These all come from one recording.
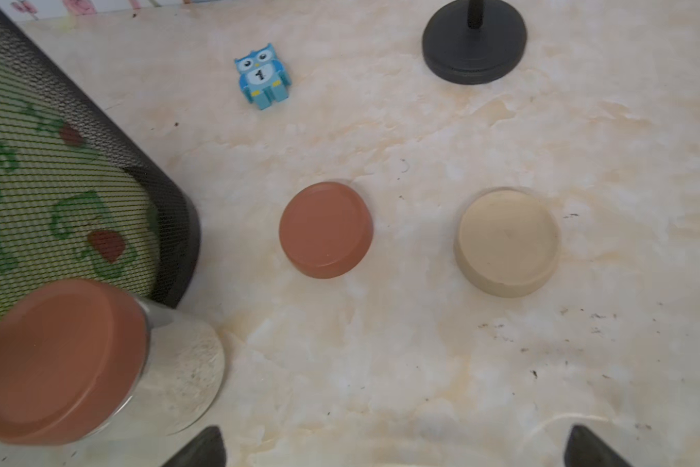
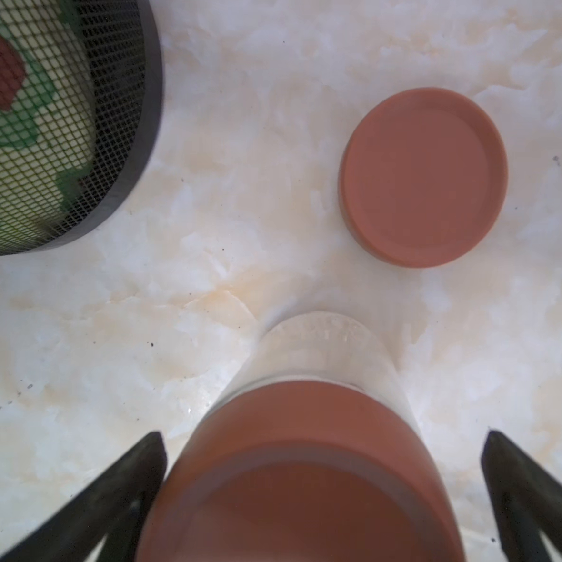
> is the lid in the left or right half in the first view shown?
left
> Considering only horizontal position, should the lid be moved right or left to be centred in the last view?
left
